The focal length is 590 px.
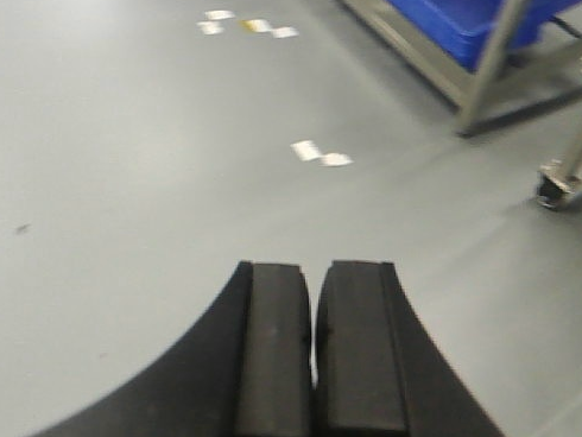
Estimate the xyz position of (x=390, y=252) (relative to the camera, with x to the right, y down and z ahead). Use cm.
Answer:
(23.0, 7.8, 136.9)

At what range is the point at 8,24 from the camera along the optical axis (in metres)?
1.727

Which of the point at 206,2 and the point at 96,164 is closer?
the point at 96,164

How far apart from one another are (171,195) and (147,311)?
308 mm

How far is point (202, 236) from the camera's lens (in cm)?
133.0

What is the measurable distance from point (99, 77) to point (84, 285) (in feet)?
2.209

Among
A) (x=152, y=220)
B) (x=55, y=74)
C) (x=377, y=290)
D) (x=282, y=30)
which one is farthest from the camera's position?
(x=282, y=30)

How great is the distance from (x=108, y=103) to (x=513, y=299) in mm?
1122

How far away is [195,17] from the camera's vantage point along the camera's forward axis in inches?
73.42

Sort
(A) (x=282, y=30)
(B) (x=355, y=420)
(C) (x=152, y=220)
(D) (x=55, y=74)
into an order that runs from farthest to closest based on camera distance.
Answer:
(A) (x=282, y=30)
(D) (x=55, y=74)
(C) (x=152, y=220)
(B) (x=355, y=420)

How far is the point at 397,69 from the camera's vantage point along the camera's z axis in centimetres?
180.6

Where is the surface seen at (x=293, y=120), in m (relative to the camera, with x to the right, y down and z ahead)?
(0.009, -0.272, 1.612)

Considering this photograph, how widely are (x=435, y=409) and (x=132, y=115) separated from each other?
5.084 ft

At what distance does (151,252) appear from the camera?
1.289 metres

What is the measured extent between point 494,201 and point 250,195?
62.8cm

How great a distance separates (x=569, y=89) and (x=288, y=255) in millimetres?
1022

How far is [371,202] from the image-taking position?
1459 millimetres

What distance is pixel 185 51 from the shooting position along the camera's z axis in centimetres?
174.4

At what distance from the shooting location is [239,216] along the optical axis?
1380mm

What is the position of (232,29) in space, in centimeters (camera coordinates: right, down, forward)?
(-18.8, -60.7, 184.5)

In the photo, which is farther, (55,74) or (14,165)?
(55,74)

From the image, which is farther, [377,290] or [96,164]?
[96,164]

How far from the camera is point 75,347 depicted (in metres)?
1.140
